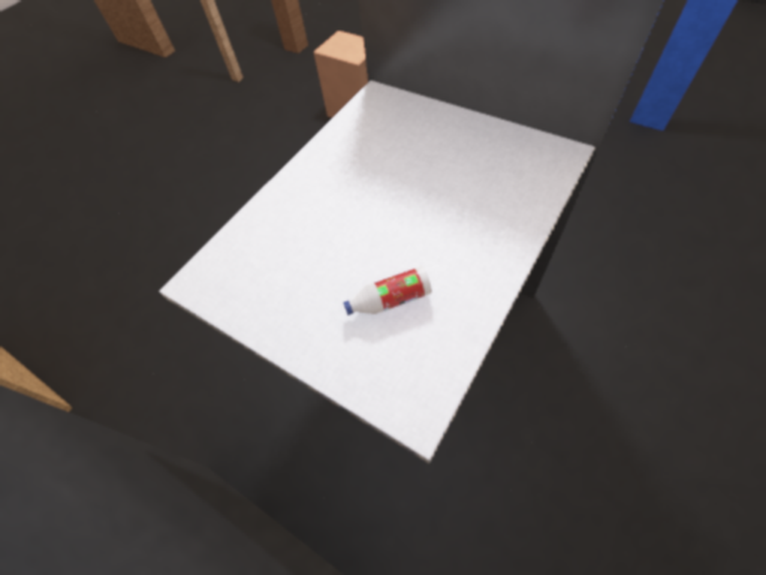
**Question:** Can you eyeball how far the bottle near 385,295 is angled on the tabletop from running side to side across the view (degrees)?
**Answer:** 20

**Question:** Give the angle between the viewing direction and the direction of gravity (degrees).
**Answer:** 32

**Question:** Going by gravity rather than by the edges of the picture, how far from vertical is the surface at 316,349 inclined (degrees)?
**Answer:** 90

